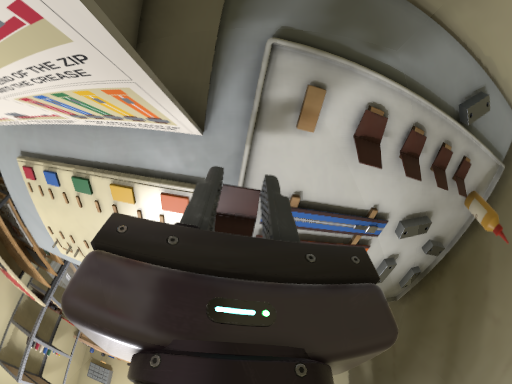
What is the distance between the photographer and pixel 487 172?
0.220 m

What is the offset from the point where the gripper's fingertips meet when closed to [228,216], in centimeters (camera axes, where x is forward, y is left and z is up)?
(1.5, 1.3, -2.9)

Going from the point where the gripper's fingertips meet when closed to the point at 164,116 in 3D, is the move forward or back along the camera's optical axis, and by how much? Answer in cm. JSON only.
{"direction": "back", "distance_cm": 3.1}

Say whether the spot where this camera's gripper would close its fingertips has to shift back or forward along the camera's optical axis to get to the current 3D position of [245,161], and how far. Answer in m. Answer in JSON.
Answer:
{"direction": "forward", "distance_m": 0.045}

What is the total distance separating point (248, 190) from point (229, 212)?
0.095 ft

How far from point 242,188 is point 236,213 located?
0.089ft

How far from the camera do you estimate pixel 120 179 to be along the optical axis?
8.91 inches

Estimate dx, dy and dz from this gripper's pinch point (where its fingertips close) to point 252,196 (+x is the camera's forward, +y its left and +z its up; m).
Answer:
(0.004, -0.008, -0.012)

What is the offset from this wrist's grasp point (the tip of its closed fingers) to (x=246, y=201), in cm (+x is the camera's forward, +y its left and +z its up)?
(0.7, -0.3, -1.6)

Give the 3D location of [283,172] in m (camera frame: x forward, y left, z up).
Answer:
(0.231, -0.031, 0.022)

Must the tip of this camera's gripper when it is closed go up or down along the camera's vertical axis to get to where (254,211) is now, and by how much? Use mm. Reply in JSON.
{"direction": "down", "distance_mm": 25}

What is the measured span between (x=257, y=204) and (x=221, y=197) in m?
0.030

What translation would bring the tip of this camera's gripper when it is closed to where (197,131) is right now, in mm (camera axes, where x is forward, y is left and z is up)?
(19, 44, 48)

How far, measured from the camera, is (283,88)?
0.178m

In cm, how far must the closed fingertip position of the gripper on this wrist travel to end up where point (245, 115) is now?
7.7

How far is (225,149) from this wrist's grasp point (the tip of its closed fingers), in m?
0.072

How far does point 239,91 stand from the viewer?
184 millimetres

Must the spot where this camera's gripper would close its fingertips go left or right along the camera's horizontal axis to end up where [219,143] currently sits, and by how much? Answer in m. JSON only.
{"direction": "left", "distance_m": 0.028}

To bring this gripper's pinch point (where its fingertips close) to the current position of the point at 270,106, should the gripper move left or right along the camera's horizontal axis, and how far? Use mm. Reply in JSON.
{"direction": "right", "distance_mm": 24}

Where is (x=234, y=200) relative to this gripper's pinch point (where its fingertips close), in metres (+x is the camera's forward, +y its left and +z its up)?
(0.006, 0.007, -0.015)
